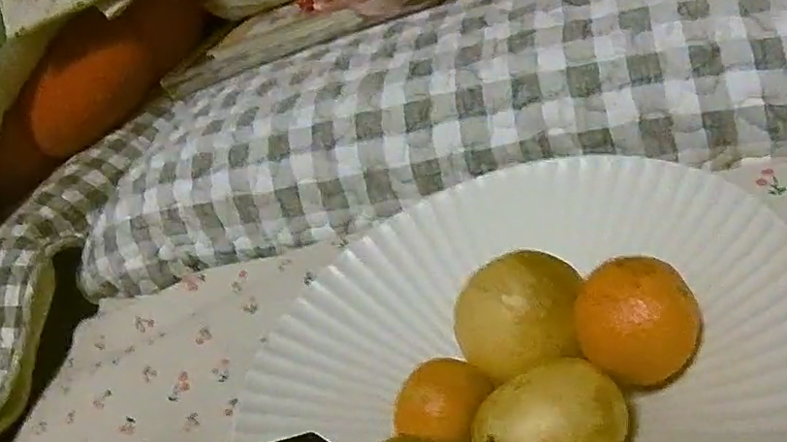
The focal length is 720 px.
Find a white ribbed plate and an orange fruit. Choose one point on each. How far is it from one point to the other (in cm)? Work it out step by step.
White ribbed plate: pixel (720, 439), depth ≈ 20.8 cm
Orange fruit: pixel (634, 312), depth ≈ 22.4 cm
Offset in the image plane ≈ 4.5 cm
Depth offset = 22.4 - 20.8 = 1.6 cm
Total distance = √(offset in the image plane² + depth offset²) = √(4.5² + 1.6²) = 4.8 cm
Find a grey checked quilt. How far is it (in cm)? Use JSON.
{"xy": [752, 36], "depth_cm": 31.9}
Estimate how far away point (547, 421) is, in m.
0.209
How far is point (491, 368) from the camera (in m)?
0.250
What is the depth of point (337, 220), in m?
0.406
